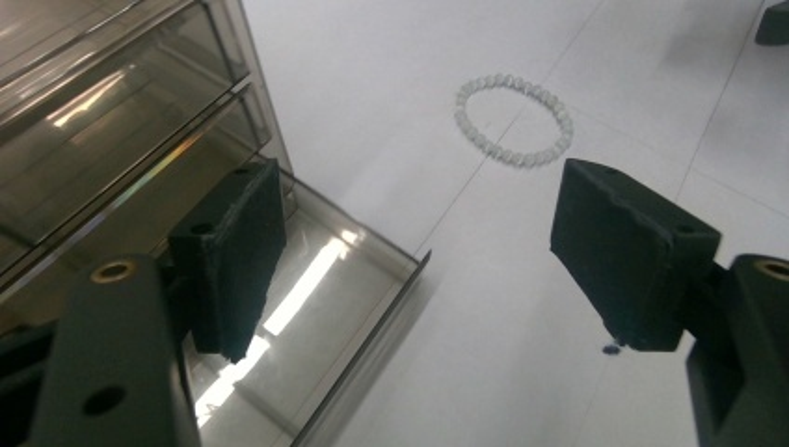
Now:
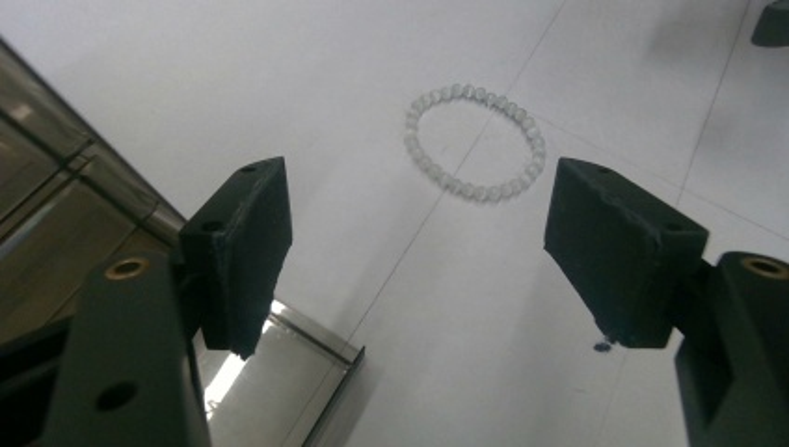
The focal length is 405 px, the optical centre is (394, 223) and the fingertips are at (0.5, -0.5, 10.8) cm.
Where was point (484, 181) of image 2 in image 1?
[521, 149]
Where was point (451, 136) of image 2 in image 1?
[493, 114]
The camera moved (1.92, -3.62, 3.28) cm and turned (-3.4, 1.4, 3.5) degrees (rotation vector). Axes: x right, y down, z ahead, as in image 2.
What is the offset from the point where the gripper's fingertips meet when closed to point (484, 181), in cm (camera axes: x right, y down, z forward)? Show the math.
In image 1: (521, 149)
Lens distortion: small
Corrected for the turn = (521, 149) rotated by (3.4, -1.4, -3.5) degrees = (506, 117)
Parallax in y = 117 - 181 = -64 px
Pixels from centre = 117 - 223 = -106 px
Depth = (focal length * move down - pixels from centre * move ahead) / parallax = (405 * (-3.62) - (-106) * 3.28) / (-64) = (-1466.1 - (-347.68)) / (-64) = -1118.42 / (-64) = 17.5 cm
Right of the camera = (x - centre x) * depth / focal length = (484 - 394) * 17.5 / 405 = 3.9 cm
Down from the camera = (y - centre y) * depth / focal length = (181 - 223) * 17.5 / 405 = -1.8 cm
Offset = (right, down, depth) - fingertips = (3.9, -1.8, 17.5) - (0.5, -0.5, 10.8) = (3.4, -1.3, 6.7) cm
If I closed now, would that point be between the fingertips? no
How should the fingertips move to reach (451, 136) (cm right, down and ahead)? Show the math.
In image 1: (493, 114)
Lens distortion: small
Corrected for the turn = (493, 114) rotated by (3.4, -1.4, -3.5) degrees = (477, 83)
Parallax in y = 83 - 136 = -53 px
Pixels from centre = 83 - 223 = -140 px
Depth = (focal length * move down - pixels from centre * move ahead) / parallax = (405 * (-3.62) - (-140) * 3.28) / (-53) = (-1466.1 - (-459.2)) / (-53) = -1006.9 / (-53) = 19.0 cm
Right of the camera = (x - centre x) * depth / focal length = (451 - 394) * 19.0 / 405 = 2.7 cm
Down from the camera = (y - centre y) * depth / focal length = (136 - 223) * 19.0 / 405 = -4.1 cm
Offset = (right, down, depth) - fingertips = (2.7, -4.1, 19.0) - (0.5, -0.5, 10.8) = (2.2, -3.6, 8.2) cm
If I closed now, would that point be between the fingertips? no
